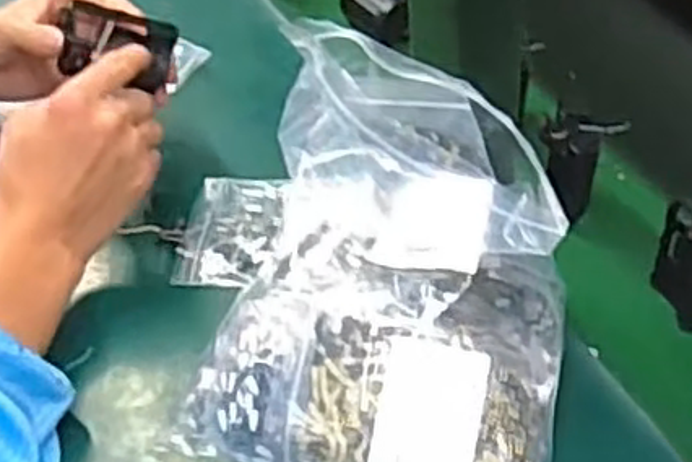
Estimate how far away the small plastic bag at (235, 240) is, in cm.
65.4
